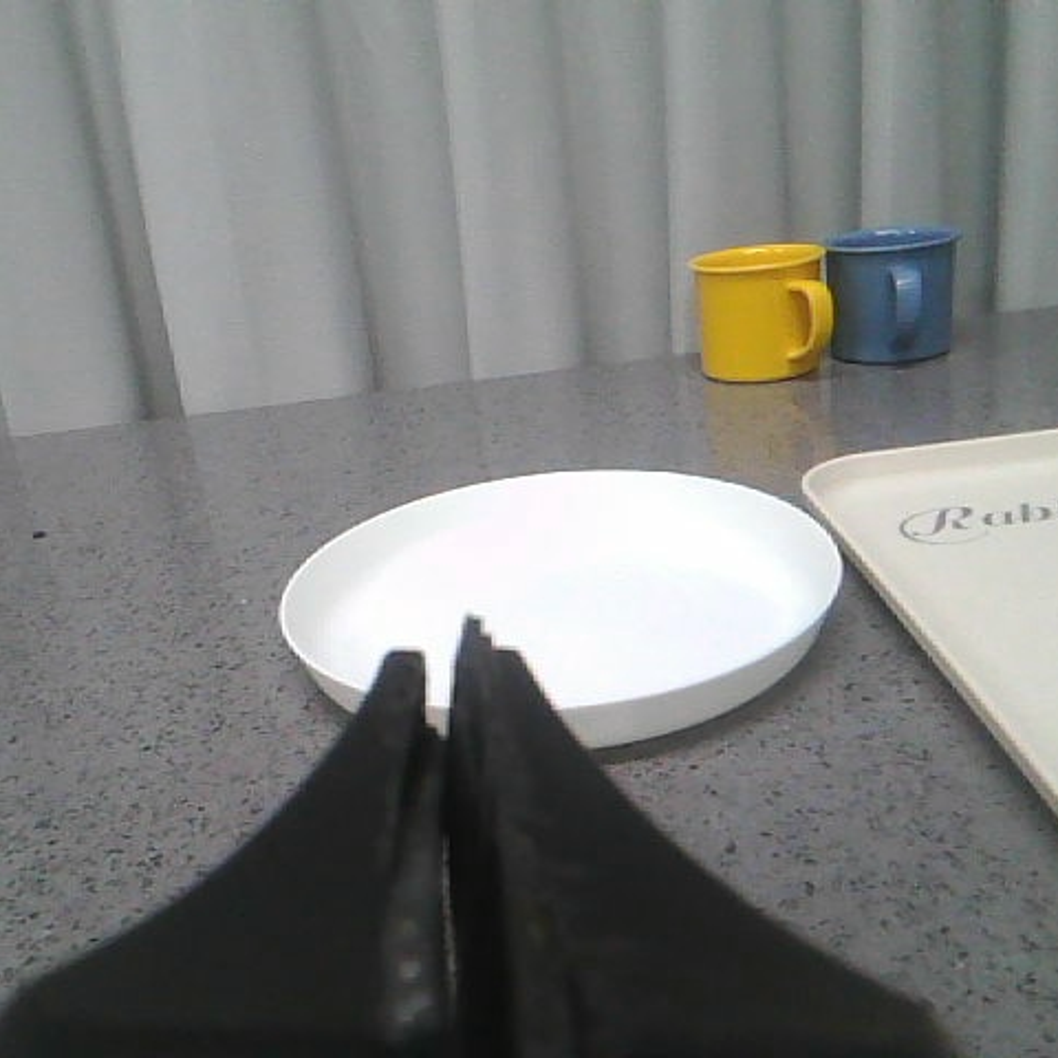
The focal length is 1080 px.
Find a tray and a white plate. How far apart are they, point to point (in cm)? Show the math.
Tray: at (1012, 549), depth ≈ 36.6 cm
White plate: at (660, 596), depth ≈ 37.7 cm
Difference across the image ≈ 11.7 cm
Depth difference = 37.7 - 36.6 = 1.1 cm
Distance = √(difference across the image² + depth difference²) = √(11.7² + 1.1²) = 11.8 cm
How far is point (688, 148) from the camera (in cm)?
67.1
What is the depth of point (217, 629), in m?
0.403
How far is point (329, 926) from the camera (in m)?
0.067
